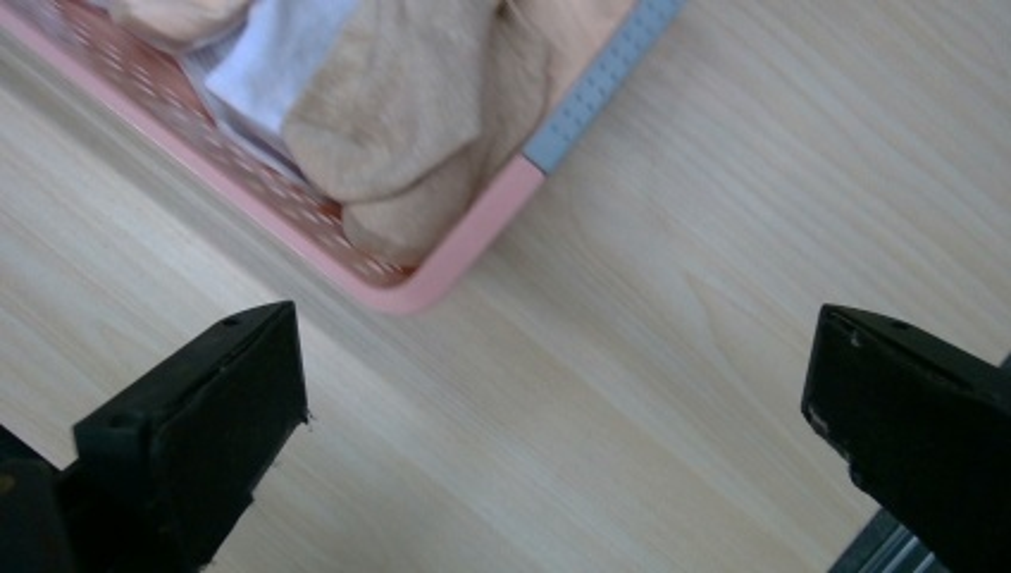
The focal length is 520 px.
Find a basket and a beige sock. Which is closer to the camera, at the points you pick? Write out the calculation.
Basket: at (127, 89), depth: about 16.9 cm
Beige sock: at (385, 118), depth: about 20.6 cm
Compare the depths: 16.9 < 20.6
Closer: basket
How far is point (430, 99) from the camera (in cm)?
20.4
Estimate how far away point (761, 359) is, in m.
0.245
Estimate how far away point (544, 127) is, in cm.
15.8
